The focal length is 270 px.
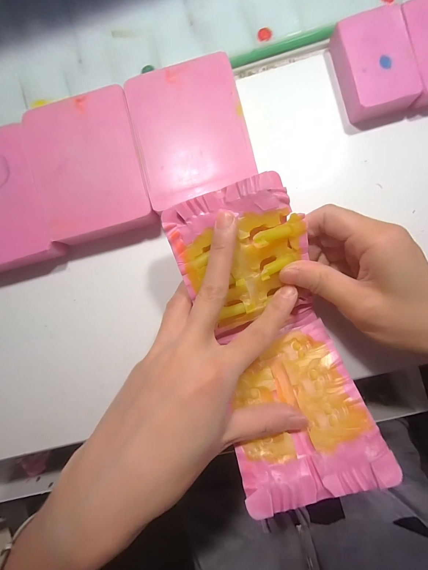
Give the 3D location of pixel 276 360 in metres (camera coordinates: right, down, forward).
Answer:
(0.043, 0.052, 0.187)

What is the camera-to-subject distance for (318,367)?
0.174m

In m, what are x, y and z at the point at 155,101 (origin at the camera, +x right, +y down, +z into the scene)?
(-0.042, -0.132, 0.195)

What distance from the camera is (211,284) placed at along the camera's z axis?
6.22 inches

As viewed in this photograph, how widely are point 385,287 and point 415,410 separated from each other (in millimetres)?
169

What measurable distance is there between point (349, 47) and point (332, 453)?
27.1 centimetres

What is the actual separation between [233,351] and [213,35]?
24.2cm

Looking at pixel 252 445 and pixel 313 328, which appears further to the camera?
pixel 313 328

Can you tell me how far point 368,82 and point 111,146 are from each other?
0.191 metres

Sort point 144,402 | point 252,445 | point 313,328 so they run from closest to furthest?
point 144,402 → point 252,445 → point 313,328

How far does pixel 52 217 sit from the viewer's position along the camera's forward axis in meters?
0.200

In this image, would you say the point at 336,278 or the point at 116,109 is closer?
the point at 336,278

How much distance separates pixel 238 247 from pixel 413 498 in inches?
13.20

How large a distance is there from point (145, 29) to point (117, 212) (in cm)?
15.3

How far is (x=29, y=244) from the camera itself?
0.200 metres

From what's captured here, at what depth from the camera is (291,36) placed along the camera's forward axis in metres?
0.210

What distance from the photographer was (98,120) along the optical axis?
19.9 centimetres

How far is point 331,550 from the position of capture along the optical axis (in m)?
0.179

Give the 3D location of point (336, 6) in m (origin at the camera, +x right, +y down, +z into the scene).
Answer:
(0.094, -0.215, 0.208)

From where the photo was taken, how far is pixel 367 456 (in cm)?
14.3

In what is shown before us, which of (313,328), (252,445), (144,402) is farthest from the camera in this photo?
(313,328)

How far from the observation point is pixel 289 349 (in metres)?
0.188

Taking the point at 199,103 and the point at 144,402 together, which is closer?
the point at 144,402
